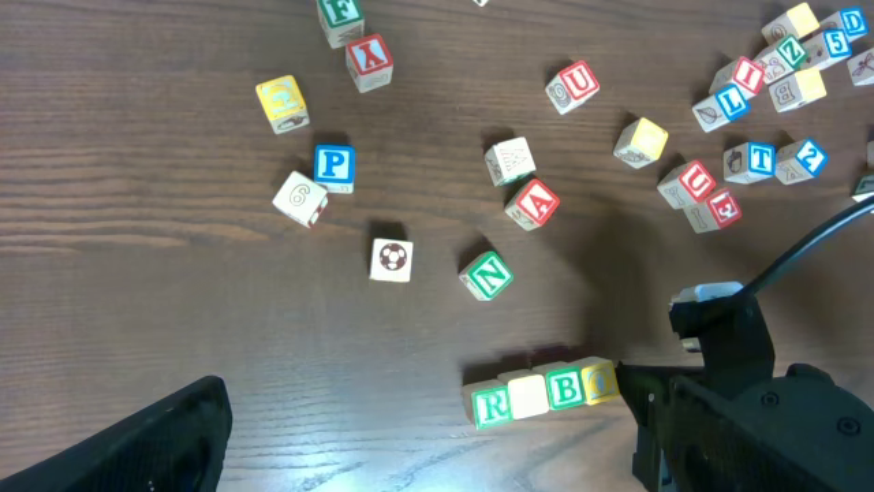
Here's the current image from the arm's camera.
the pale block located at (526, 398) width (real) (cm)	3
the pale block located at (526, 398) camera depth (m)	0.34
